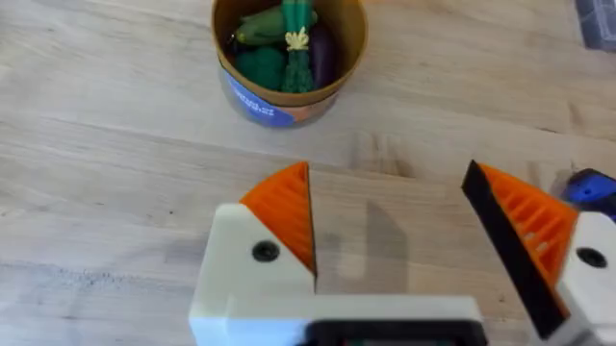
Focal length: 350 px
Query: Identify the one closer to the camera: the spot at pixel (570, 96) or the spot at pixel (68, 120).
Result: the spot at pixel (68, 120)
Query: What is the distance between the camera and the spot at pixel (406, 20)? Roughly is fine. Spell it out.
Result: fourteen inches
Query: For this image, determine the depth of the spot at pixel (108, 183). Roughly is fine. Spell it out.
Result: eleven inches
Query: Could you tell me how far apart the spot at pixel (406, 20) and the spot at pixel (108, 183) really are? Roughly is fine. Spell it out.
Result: twelve inches
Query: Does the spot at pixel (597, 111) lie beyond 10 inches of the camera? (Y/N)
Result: Y
